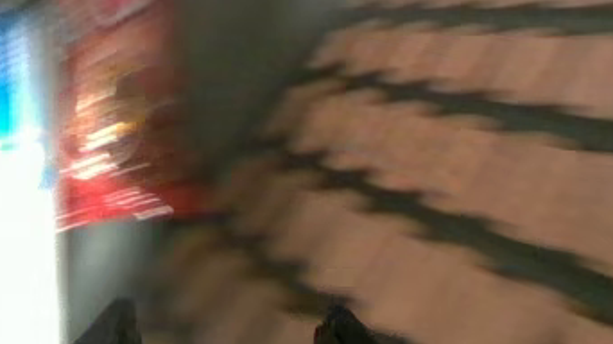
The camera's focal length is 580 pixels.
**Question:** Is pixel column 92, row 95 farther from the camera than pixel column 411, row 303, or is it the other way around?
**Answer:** pixel column 92, row 95

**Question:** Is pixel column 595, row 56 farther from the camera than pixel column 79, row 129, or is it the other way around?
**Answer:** pixel column 79, row 129

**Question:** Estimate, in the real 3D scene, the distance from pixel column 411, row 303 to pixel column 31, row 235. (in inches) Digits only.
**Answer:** 4.1

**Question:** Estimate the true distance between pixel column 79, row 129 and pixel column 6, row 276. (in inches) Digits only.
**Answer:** 2.2

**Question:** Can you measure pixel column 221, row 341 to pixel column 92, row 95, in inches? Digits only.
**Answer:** 3.6

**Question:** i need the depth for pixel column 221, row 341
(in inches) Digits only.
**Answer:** 7.0

